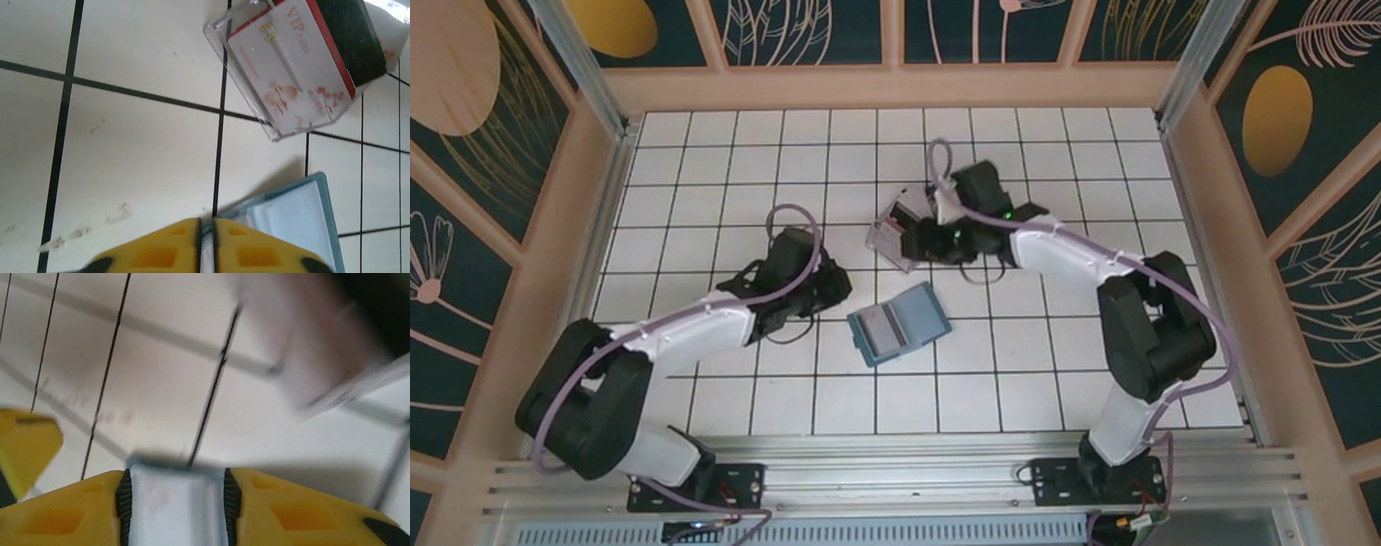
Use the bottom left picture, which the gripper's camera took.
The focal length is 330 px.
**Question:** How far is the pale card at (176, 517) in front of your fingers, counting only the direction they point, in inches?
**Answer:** 3.0

